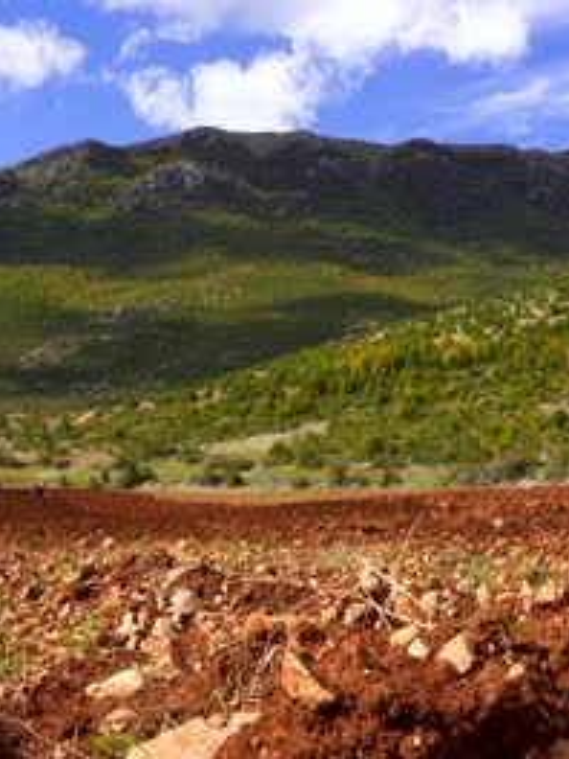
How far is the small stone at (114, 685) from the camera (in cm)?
522.7
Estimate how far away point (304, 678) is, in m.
3.722
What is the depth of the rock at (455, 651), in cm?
407.8
